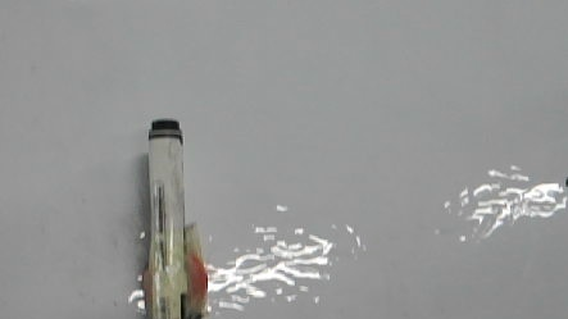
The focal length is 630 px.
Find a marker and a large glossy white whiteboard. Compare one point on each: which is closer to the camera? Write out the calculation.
Marker: at (168, 258), depth: about 27.0 cm
Large glossy white whiteboard: at (350, 83), depth: about 31.2 cm
Comparison: 27.0 < 31.2
Answer: marker
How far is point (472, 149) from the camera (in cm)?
32.4
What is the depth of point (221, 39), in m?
0.300
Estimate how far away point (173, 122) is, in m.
0.273
